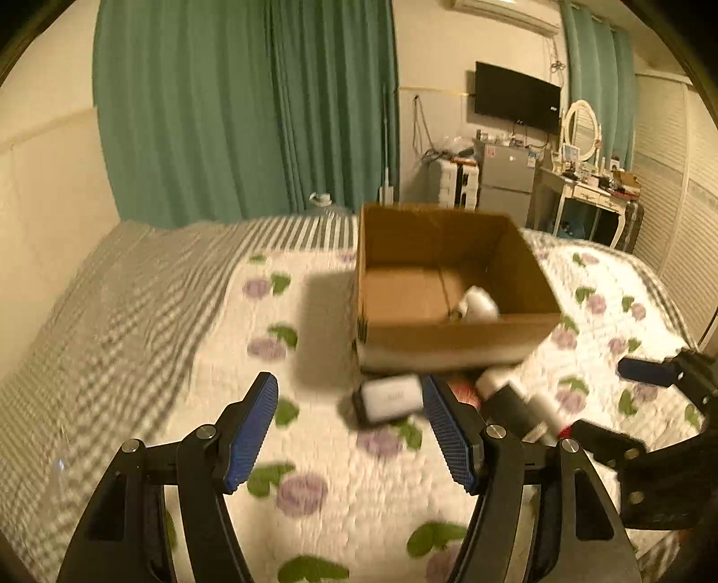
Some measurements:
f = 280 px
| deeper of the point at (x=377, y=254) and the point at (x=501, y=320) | point at (x=377, y=254) |
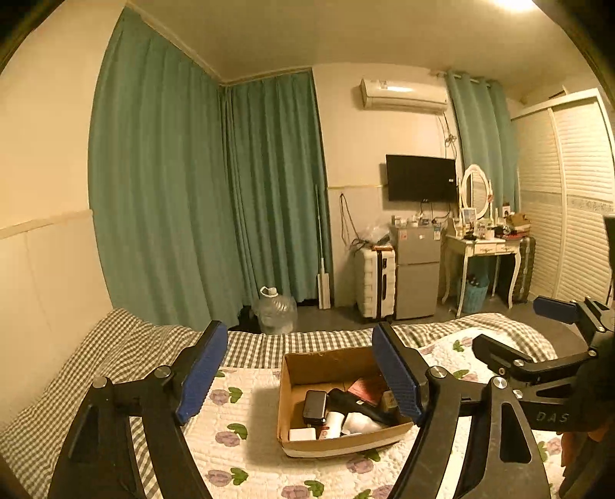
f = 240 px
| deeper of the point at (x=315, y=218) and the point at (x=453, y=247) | point at (x=315, y=218) |
